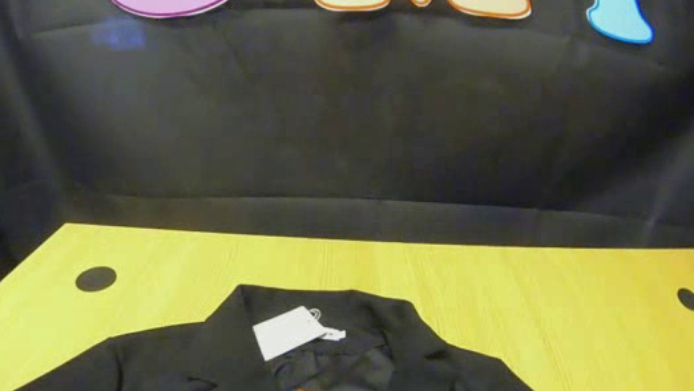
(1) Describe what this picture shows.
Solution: A black jacket with a white tag near its collar lies on a yellow wood-grain table, in front of a black cloth backdrop with parts of colourful shapes along the top.
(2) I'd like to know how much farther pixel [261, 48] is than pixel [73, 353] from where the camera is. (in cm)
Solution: 32.1cm.
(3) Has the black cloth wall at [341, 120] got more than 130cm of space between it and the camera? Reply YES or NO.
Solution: NO.
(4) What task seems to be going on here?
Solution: Probably handling or folding a garment
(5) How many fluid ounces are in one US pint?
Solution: 16 fluid ounces
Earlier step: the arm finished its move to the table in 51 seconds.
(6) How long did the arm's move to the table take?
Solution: 51 seconds
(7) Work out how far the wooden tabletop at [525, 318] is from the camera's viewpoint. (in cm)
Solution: 45.6cm.
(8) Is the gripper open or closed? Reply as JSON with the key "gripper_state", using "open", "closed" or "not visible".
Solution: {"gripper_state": "not visible"}
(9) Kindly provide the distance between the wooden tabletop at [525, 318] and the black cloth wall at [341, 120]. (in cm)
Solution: 44.0cm.
